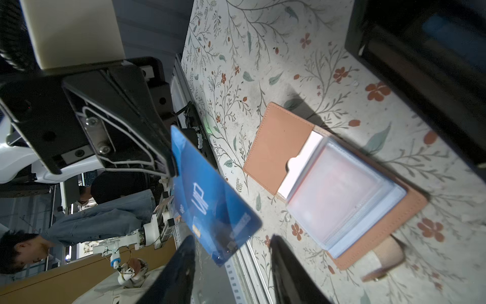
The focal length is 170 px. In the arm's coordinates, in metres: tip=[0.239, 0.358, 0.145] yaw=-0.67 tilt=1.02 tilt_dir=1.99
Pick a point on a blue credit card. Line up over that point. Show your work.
Blue credit card: at (223, 222)
Where the gripper would land: (232, 245)
Offset right in the picture ≈ 0.010 m (measured in the arm's xy plane; from this camera angle, the point appears left of the landing spot)
Offset up in the picture ≈ 0.021 m
Picture right, in the arm's axes = (cos(yaw), sin(yaw)) = (cos(-0.67), sin(-0.67)) = (0.784, -0.621)
Picture up, in the arm's axes = (-sin(yaw), cos(yaw)) = (0.621, 0.784)
Move = offset right · picture right + offset up · picture up = 0.010 · (0.784, -0.621) + 0.021 · (0.621, 0.784) = (0.021, 0.010) m
Goal = tip + move = (0.239, 0.358) + (0.021, 0.010) = (0.260, 0.368) m
Distance to move = √(0.021² + 0.010²) = 0.023 m
Lined up to begin with (within 0.02 m)? 0.023 ≥ 0.02, so no
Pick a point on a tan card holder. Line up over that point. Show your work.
Tan card holder: at (284, 131)
Where the gripper would land: (232, 245)
Offset right in the picture ≈ -0.057 m (measured in the arm's xy plane; from this camera angle, the point appears right of the landing spot)
Offset up in the picture ≈ 0.063 m
Picture right, in the arm's axes = (cos(yaw), sin(yaw)) = (cos(-0.67), sin(-0.67)) = (0.784, -0.621)
Picture up, in the arm's axes = (-sin(yaw), cos(yaw)) = (0.621, 0.784)
Move = offset right · picture right + offset up · picture up = -0.057 · (0.784, -0.621) + 0.063 · (0.621, 0.784) = (-0.006, 0.085) m
Goal = tip + move = (0.239, 0.358) + (-0.006, 0.085) = (0.233, 0.443) m
Distance to move = √((-0.006)² + 0.085²) = 0.085 m
Lined up to begin with (within 0.02 m)? 0.085 ≥ 0.02, so no
